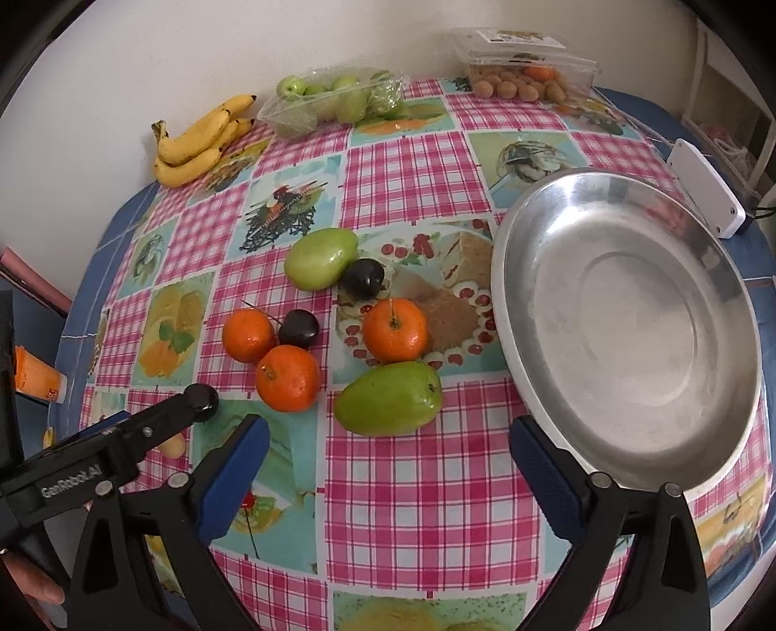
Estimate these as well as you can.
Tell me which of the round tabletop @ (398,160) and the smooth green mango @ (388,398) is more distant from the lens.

round tabletop

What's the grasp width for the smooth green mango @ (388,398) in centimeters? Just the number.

4

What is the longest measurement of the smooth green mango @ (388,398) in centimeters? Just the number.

6

